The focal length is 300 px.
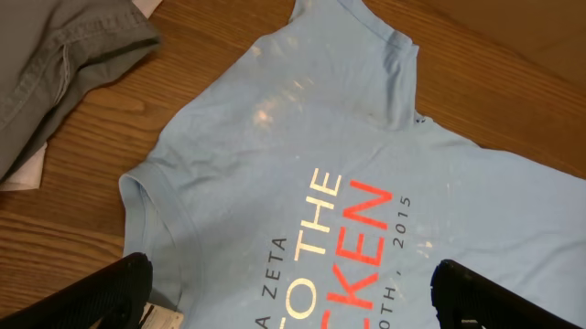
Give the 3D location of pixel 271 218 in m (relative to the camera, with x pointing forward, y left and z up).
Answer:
(0.300, 0.023, -0.054)

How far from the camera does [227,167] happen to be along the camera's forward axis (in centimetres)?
29.4

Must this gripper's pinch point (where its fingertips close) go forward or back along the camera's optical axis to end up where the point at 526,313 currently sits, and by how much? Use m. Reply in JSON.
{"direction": "back", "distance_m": 0.034}

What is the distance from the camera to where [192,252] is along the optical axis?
10.84 inches

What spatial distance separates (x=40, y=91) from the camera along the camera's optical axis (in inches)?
8.10

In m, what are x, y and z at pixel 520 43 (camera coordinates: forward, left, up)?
(0.423, -0.325, 0.176)

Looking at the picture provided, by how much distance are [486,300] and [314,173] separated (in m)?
0.252

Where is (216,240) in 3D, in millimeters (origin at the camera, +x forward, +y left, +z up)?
(283, 74, -72)

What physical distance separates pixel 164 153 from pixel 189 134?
1.14 inches

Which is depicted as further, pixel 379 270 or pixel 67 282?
pixel 379 270

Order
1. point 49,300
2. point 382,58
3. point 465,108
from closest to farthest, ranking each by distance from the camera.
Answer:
point 49,300
point 382,58
point 465,108

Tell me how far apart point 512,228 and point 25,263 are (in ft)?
1.757

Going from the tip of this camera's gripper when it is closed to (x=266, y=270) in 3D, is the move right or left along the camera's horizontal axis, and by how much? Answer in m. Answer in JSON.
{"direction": "left", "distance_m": 0.026}

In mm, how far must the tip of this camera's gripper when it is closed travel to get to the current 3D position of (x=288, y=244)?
212

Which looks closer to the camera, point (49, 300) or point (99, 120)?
point (49, 300)

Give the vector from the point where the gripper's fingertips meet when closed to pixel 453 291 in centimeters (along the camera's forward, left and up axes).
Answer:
(-1.2, -4.6, -0.2)

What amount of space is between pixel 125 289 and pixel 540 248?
51.6 cm

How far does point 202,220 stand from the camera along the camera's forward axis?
28.1 centimetres

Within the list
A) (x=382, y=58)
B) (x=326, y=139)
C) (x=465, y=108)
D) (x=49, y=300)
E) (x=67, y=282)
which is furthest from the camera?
(x=465, y=108)

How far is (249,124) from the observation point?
305 mm

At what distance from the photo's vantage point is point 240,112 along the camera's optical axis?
0.303 m

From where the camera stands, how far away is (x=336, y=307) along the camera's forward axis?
0.310 meters

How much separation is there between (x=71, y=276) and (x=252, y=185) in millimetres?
169

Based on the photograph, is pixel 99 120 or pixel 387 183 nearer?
pixel 99 120

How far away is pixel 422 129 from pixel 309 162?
15.8cm

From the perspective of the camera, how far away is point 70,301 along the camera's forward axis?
6.2cm

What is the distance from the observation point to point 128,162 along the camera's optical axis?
268 mm
